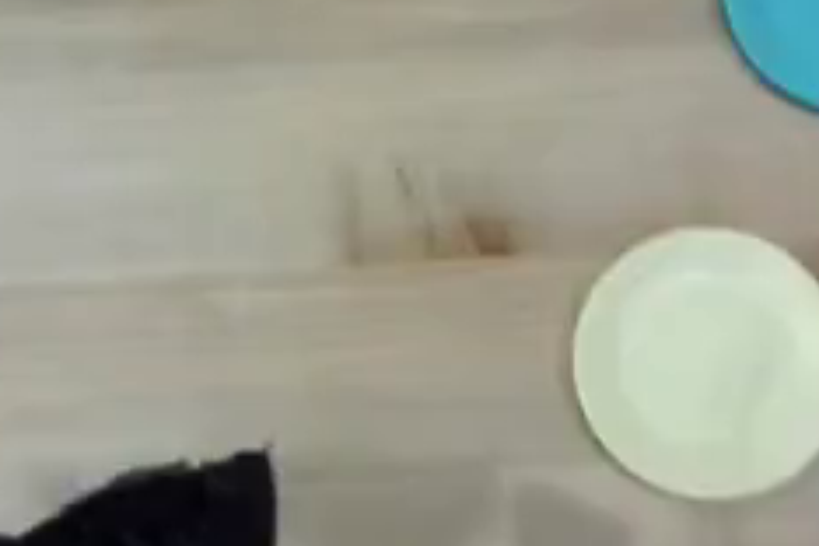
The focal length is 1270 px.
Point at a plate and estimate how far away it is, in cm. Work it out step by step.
Pixel: (708, 341)
Edge pixels: (712, 229), (712, 498)
Size in pixels = 498 - 229 = 269 px
Real size ~ 11.4 cm
Distance from the camera = focal length * real size / size in pixels = 1270 * 11.4 / 269 = 53.8 cm
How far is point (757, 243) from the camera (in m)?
0.541
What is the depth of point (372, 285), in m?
0.540
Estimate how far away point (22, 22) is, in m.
0.552
